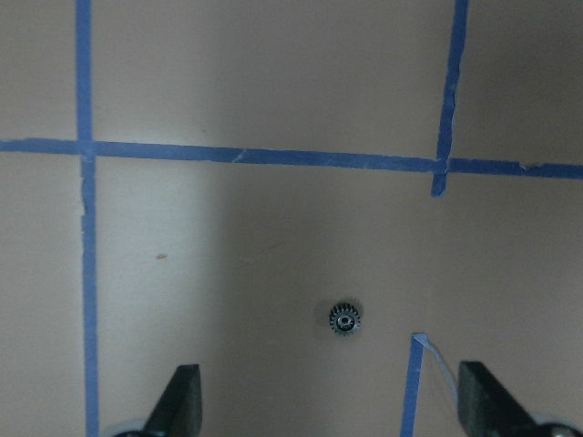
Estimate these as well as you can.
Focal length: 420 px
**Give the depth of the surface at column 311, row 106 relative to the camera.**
It's about 28.4 cm away.

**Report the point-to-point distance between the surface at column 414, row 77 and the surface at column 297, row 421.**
~26.7 cm

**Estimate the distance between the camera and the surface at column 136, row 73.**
It's roughly 27.9 cm from the lens.

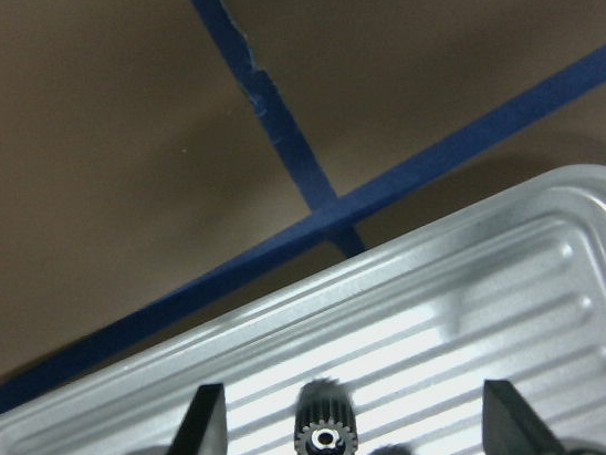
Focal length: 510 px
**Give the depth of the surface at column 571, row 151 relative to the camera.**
It's about 15.9 cm away.

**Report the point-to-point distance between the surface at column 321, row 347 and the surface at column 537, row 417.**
~7.3 cm

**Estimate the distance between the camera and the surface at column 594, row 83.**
It's roughly 15.4 cm from the lens.

